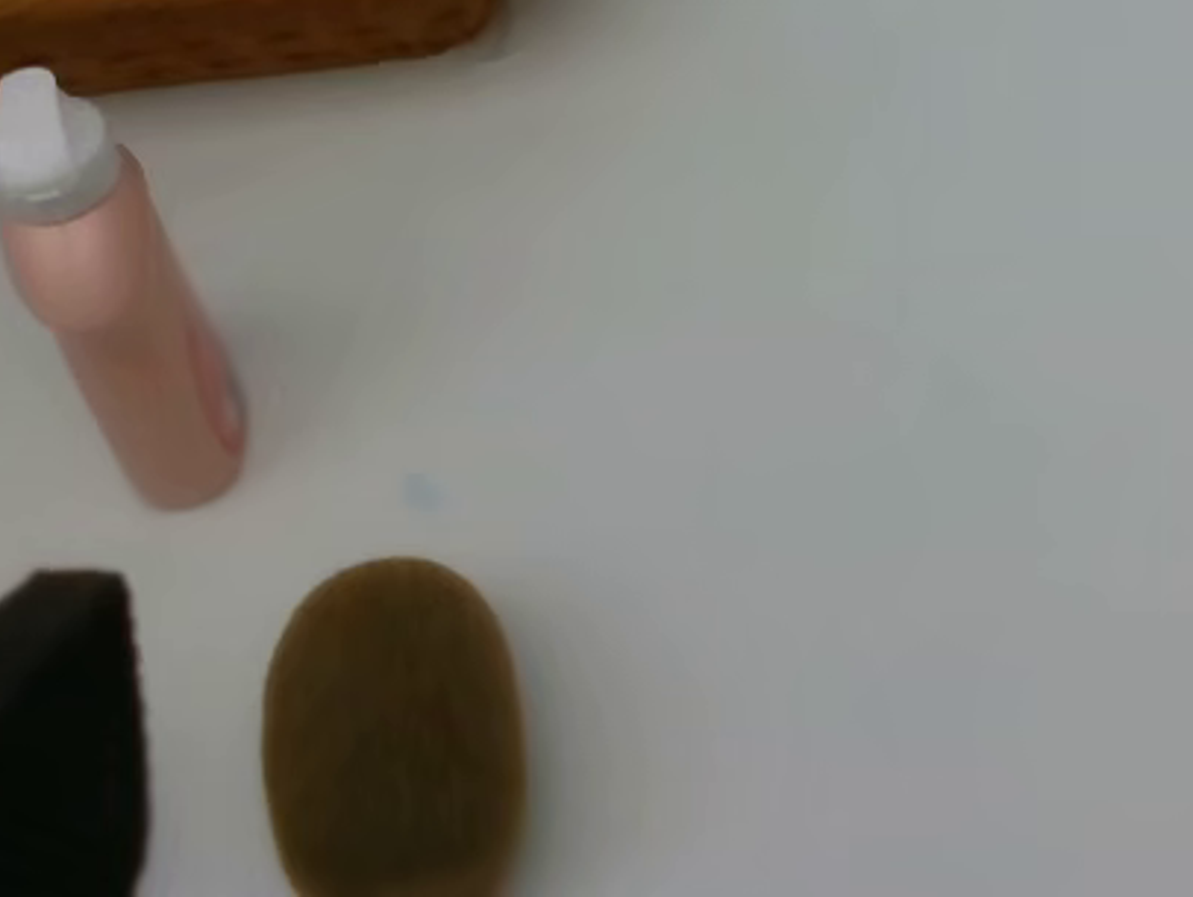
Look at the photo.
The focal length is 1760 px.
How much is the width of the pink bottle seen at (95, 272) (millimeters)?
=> 32 mm.
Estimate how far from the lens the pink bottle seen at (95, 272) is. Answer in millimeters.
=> 376 mm.
